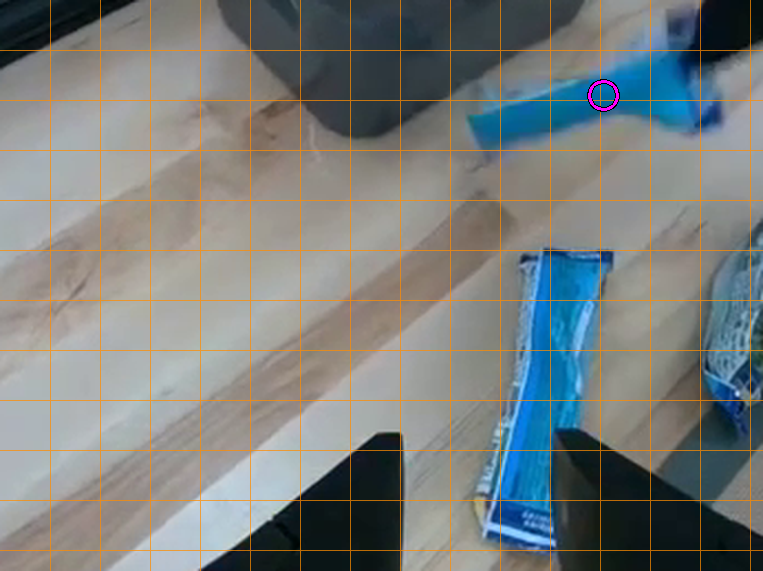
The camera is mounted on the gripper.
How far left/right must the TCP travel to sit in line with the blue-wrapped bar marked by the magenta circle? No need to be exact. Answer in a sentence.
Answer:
The lateral shift required before the jaws line up with the blue-wrapped bar marked by the magenta circle is 6 cm right.
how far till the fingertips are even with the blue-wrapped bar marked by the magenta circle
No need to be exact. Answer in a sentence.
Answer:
Along where the gripper points, the separation between its tips and the blue-wrapped bar marked by the magenta circle is 17 cm.
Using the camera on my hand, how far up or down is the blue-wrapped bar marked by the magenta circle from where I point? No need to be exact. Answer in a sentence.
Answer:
The TCP, moving up or down in the tool frame to center on the blue-wrapped bar marked by the magenta circle, needs to go 5 cm up.
